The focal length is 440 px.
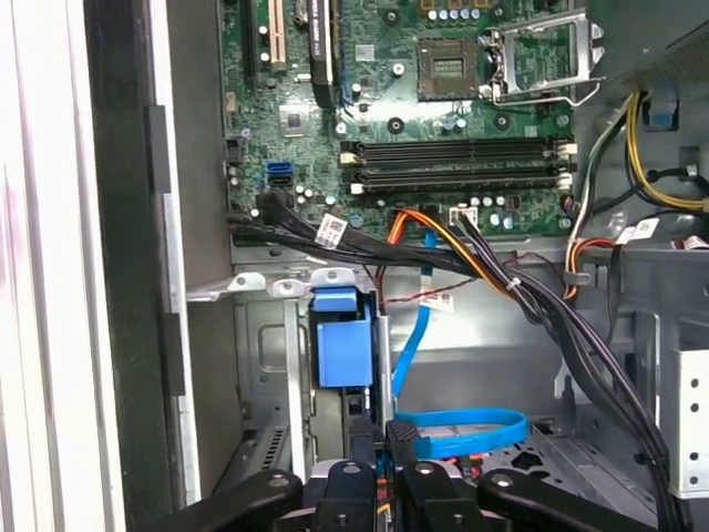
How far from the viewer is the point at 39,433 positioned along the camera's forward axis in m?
0.164

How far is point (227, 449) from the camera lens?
28.3 cm

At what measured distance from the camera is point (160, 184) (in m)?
0.162

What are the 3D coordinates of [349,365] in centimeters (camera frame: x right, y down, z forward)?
(-0.1, 3.8, 17.8)

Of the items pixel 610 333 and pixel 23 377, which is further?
pixel 610 333

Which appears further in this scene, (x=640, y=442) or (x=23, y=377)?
(x=640, y=442)

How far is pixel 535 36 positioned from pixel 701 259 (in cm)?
19.7

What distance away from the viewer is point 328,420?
0.184m

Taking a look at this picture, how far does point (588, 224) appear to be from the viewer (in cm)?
32.4

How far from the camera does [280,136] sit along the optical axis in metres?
0.312

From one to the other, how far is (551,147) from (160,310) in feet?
0.894

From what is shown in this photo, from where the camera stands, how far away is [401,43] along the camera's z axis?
0.309m

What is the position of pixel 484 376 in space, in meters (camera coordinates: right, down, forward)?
(0.103, 0.082, 0.341)

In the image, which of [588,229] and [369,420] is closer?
[369,420]

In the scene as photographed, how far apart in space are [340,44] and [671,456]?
29.5 cm

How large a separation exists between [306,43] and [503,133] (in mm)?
153

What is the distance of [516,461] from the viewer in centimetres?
29.4

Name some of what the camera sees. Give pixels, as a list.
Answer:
- looped blue data cable (465, 447)
